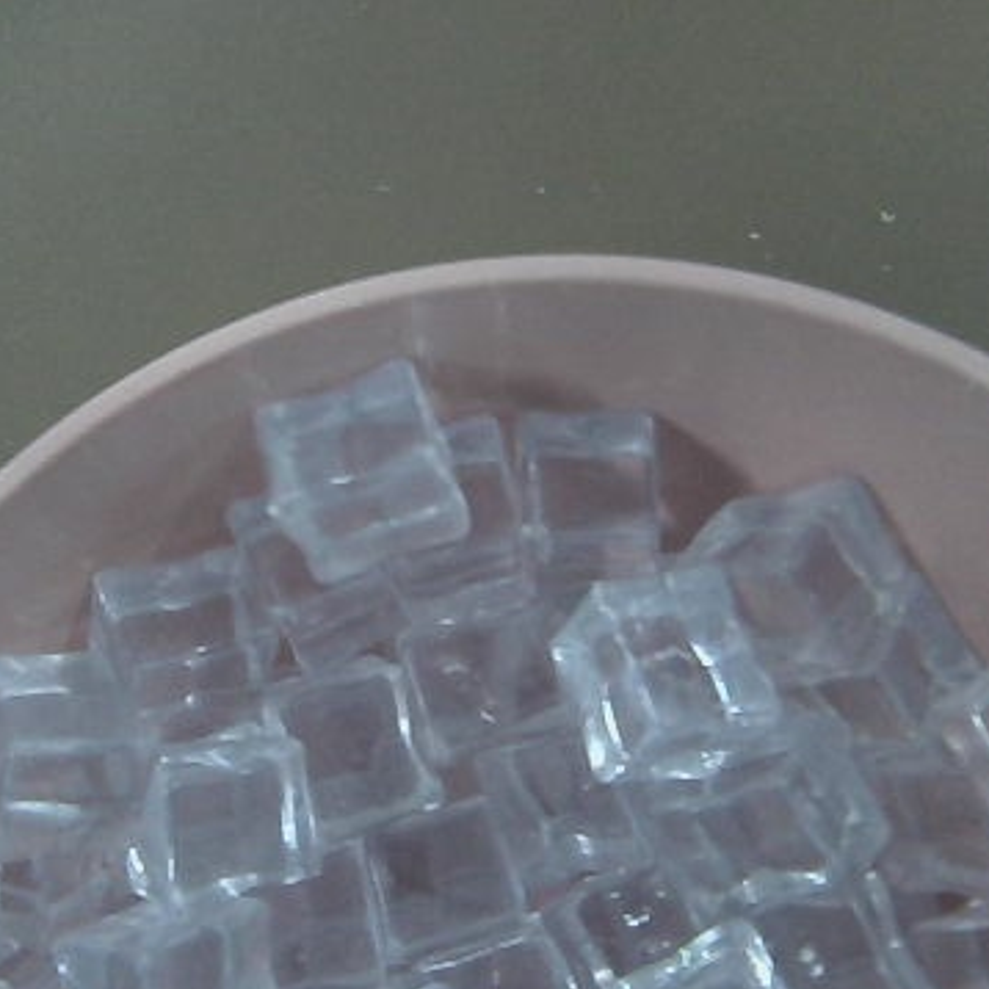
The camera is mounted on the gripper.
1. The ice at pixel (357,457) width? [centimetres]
2.5 cm.
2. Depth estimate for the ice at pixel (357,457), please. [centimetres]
17.5 cm.
